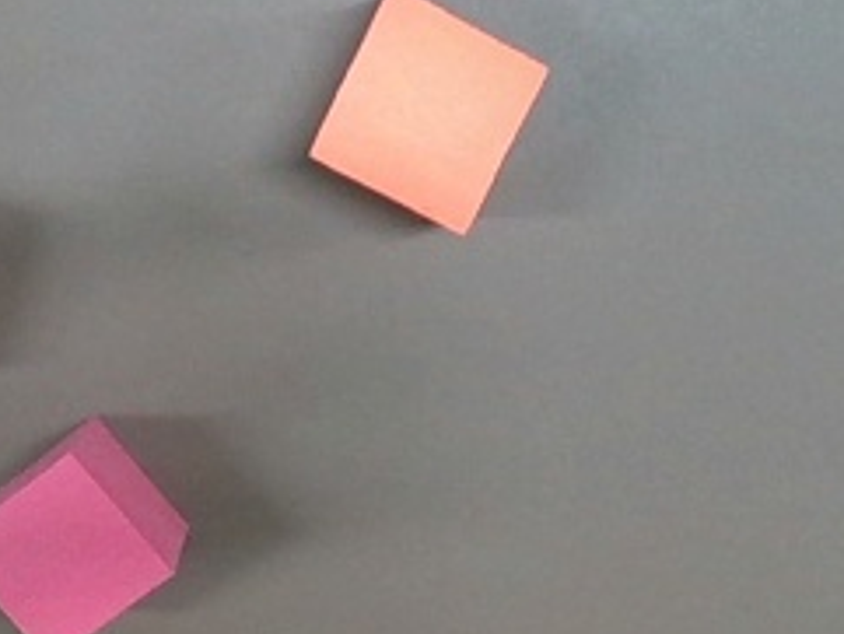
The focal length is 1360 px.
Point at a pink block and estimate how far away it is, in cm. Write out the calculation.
Position in the image: (82, 534)
Opposite edges: (17, 475), (126, 608)
Size in the image = √((126 − 17)² + (608 − 475)²) = 172 px
Real size ≈ 6.2 cm
Depth = focal length × real size ÷ size in the image = 1360 × 6.2 ÷ 172 = 49.0 cm
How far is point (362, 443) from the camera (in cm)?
54.3
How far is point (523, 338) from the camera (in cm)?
52.9
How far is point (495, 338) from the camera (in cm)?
52.9
